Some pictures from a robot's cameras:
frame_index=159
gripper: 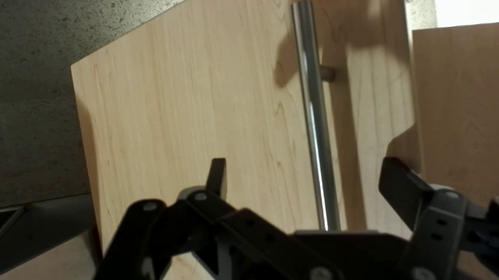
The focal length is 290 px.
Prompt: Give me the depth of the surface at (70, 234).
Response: About 69.1 centimetres.

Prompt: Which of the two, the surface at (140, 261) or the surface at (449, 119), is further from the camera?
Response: The surface at (449, 119).

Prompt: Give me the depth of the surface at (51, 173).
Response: About 67.4 centimetres.

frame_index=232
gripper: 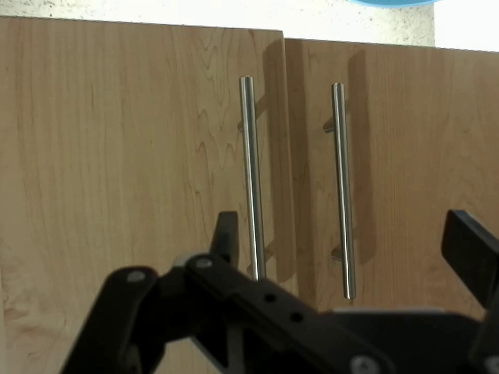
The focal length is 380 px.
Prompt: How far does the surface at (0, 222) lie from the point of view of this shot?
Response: About 30.4 centimetres.

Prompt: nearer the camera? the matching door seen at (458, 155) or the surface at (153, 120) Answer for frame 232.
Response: The surface at (153, 120).

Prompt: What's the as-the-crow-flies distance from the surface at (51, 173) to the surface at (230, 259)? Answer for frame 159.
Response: About 73.9 centimetres.

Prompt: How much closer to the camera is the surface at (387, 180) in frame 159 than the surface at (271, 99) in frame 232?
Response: 21.5 centimetres.

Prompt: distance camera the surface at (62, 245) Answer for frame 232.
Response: About 31.6 centimetres.

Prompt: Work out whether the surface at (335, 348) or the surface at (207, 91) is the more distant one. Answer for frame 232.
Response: The surface at (207, 91).

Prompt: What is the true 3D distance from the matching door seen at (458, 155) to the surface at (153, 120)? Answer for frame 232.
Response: About 33.5 centimetres.

